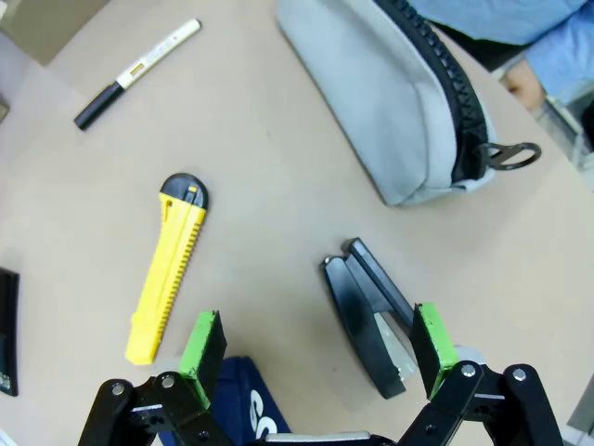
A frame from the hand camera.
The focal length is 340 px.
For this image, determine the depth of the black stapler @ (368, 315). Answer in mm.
Close to 233 millimeters.
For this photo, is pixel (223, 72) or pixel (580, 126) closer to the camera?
Pretty sure it's pixel (223, 72).
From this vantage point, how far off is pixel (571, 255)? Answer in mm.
It's 280 millimeters away.
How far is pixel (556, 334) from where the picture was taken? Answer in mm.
It's 268 millimeters away.
